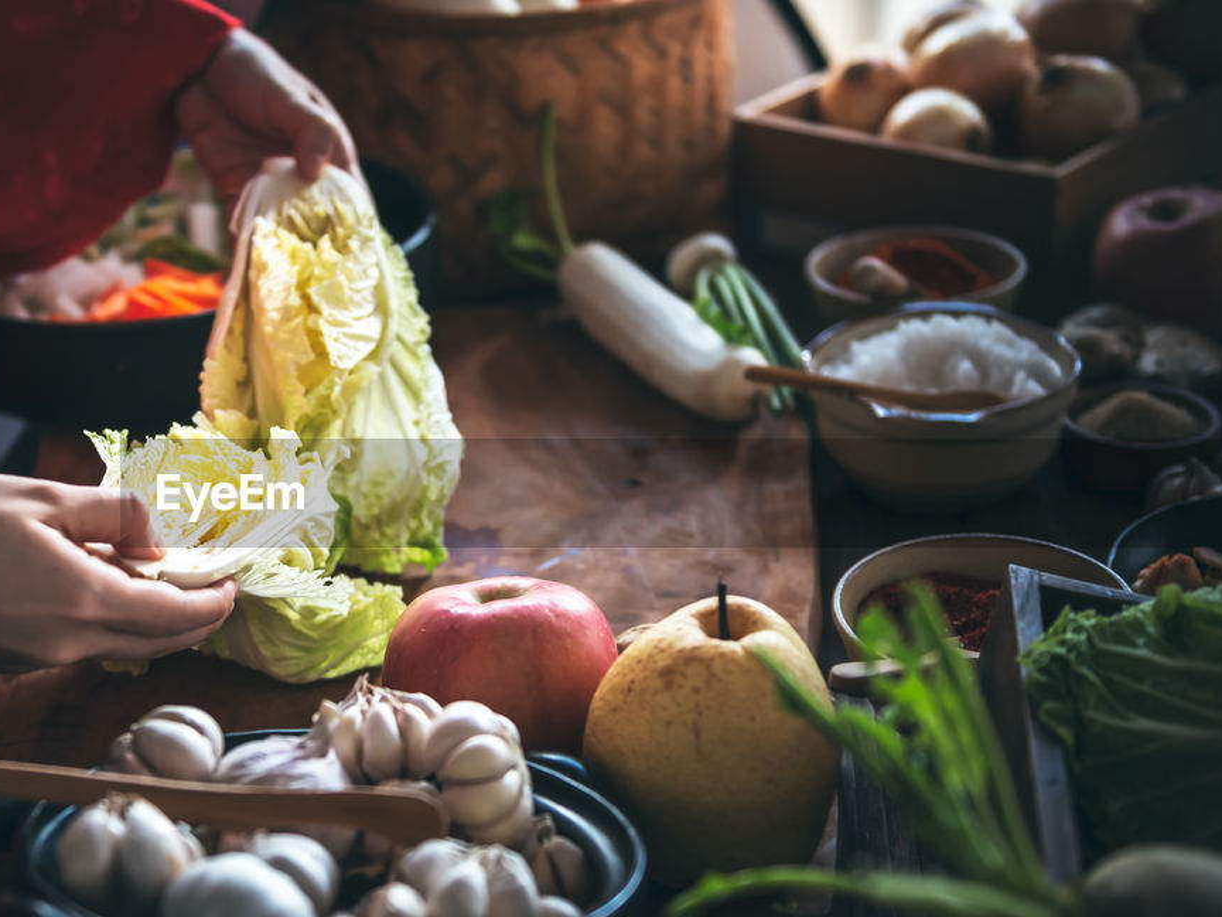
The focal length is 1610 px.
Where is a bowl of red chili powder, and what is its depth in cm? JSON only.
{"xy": [952, 578], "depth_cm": 73.1}
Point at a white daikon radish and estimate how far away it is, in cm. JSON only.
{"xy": [625, 303], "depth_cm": 100.9}
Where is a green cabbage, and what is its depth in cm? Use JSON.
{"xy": [335, 362], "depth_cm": 76.9}
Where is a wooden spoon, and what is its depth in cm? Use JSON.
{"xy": [176, 794], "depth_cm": 52.6}
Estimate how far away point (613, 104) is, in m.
1.089
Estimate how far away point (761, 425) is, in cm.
94.1
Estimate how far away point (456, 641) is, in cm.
64.6
